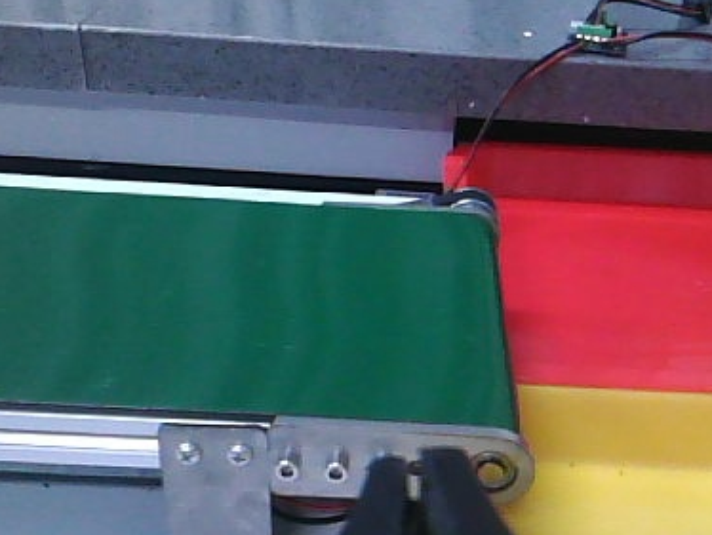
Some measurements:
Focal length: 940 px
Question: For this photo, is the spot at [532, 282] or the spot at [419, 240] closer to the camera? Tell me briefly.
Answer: The spot at [419, 240] is nearer the lens.

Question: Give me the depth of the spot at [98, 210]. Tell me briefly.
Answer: It's 40.5 centimetres away.

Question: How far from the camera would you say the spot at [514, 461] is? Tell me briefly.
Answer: 28.5 centimetres from the camera.

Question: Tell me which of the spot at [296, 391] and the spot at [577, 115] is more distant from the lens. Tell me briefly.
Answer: The spot at [577, 115], it's more distant.

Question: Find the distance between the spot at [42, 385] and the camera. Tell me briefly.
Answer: 30.0 centimetres or so.

